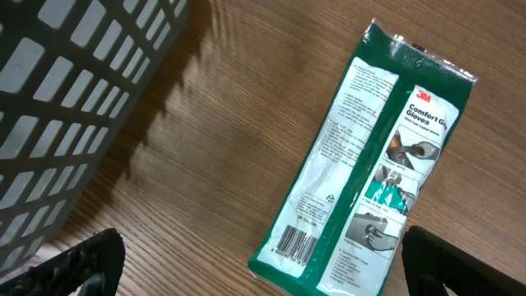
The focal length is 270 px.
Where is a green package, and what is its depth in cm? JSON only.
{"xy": [324, 255], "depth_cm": 27.0}
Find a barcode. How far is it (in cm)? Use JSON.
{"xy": [297, 243], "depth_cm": 26.8}
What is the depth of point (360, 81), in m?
0.284
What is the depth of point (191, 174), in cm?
28.4
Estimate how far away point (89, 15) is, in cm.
14.2
